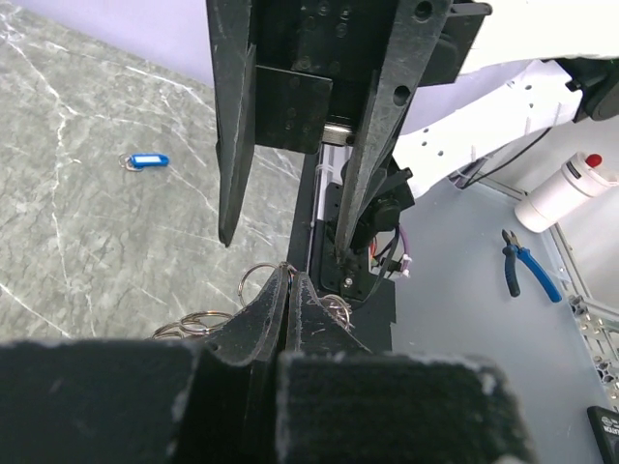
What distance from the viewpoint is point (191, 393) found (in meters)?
0.036

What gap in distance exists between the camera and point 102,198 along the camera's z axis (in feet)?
1.435

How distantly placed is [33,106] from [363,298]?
486 millimetres

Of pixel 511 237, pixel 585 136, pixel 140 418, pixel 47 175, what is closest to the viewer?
pixel 140 418

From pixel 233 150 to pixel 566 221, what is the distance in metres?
0.955

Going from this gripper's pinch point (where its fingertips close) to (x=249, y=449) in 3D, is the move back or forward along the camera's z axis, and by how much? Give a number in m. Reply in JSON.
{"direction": "back", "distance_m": 0.086}

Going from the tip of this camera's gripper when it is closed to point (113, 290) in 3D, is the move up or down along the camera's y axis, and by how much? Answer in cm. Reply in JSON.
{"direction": "down", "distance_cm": 3.9}

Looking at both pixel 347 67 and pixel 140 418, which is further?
pixel 347 67

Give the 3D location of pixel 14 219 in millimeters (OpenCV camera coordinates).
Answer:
(-301, -15, 384)

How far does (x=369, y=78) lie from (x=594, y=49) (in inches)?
11.04

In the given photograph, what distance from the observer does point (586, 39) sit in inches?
12.56

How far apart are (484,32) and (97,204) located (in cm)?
41.8

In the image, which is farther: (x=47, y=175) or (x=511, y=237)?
(x=511, y=237)

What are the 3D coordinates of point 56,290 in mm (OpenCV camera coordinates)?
(-242, 54, 360)

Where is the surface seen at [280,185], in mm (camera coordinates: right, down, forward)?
(-41, -74, 569)

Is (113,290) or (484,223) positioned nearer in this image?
(113,290)

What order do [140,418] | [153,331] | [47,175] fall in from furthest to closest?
[47,175], [153,331], [140,418]

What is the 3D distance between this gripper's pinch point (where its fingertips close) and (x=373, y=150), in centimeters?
6.7

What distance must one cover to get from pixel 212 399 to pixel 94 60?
67.7 centimetres

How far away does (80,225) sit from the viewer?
16.03 inches

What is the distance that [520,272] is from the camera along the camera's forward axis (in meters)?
0.679

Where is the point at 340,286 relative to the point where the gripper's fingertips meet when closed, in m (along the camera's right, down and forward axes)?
(0.047, 0.049, 0.332)

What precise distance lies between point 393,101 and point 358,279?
1.177 ft

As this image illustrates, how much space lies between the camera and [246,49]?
158 millimetres

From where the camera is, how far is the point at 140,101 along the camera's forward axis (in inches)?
21.91

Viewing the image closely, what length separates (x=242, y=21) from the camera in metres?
0.154

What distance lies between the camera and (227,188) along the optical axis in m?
0.168
